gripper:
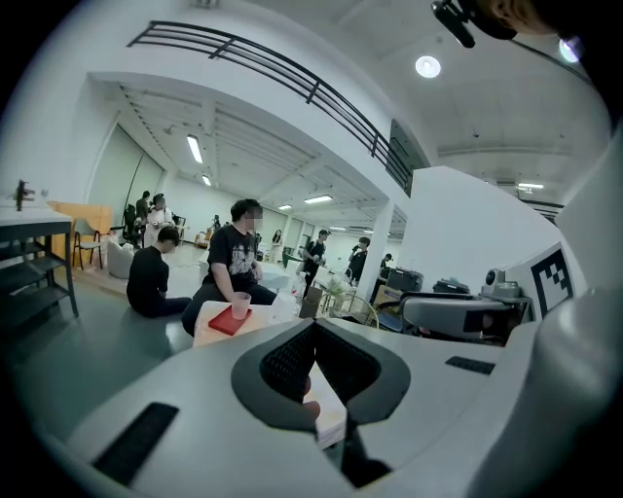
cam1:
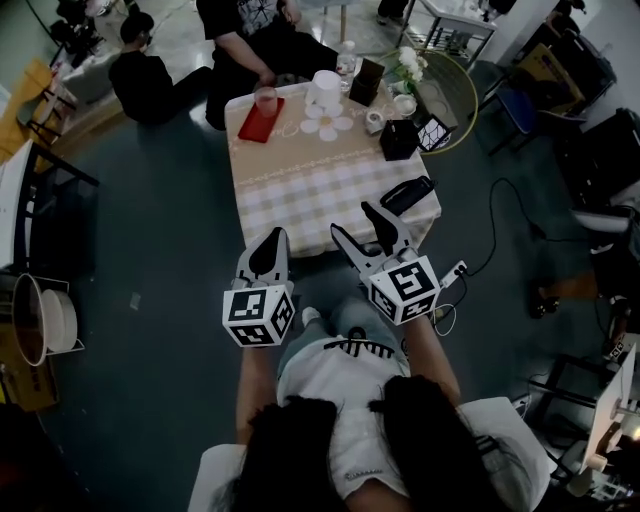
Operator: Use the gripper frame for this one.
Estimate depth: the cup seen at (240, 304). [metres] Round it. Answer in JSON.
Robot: {"estimate_m": 0.5}
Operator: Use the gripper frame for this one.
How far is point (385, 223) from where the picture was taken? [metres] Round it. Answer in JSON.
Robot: {"estimate_m": 2.7}
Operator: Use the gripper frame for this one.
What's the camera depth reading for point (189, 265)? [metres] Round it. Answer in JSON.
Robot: {"estimate_m": 3.1}
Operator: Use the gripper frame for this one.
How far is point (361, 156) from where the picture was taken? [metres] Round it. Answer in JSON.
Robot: {"estimate_m": 2.1}
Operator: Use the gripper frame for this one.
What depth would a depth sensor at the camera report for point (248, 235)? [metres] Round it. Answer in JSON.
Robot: {"estimate_m": 1.1}
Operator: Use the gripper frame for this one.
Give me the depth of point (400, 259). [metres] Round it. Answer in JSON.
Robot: {"estimate_m": 3.1}
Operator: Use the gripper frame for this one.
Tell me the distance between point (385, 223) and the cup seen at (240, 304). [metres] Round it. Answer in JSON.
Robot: {"estimate_m": 2.9}
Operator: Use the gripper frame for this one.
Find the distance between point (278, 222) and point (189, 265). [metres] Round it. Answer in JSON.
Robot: {"estimate_m": 3.3}
